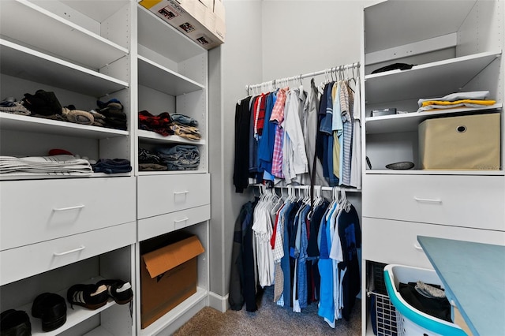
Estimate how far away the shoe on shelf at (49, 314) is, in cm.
95.1
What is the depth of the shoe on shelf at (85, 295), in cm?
107.0
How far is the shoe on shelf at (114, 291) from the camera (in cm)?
110.9
